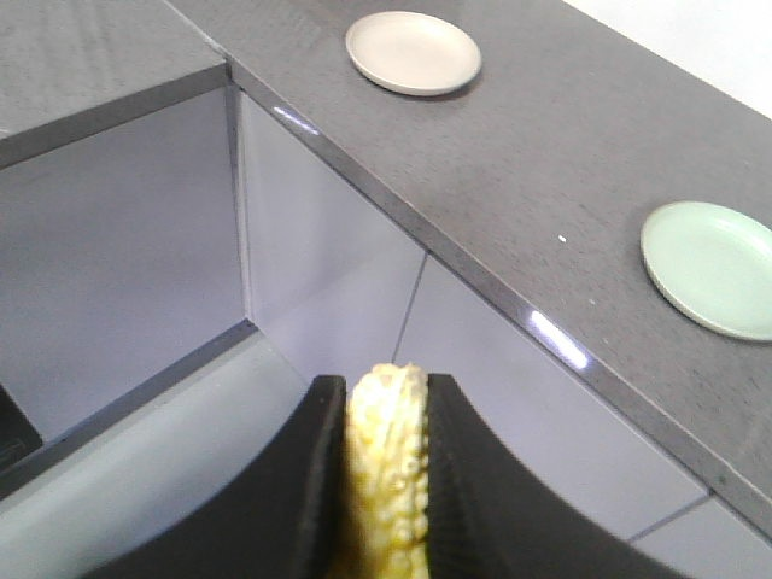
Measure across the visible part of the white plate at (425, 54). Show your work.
True size ≈ 19.0 cm
Opposite edges: (347, 47), (480, 60)
Size in pixels = √((480 - 347)² + (60 - 47)²) = 134 px
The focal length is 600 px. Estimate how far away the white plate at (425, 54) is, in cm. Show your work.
Depth = focal length · true size / size in pixels = 600 · 19.0 / 134 = 85.1 cm
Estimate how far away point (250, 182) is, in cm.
101.6
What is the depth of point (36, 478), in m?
1.233
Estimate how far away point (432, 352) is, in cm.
82.8
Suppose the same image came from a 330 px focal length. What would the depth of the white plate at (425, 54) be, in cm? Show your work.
Depth = focal length · true size / size in pixels = 330 · 19.0 / 134 = 46.8 cm
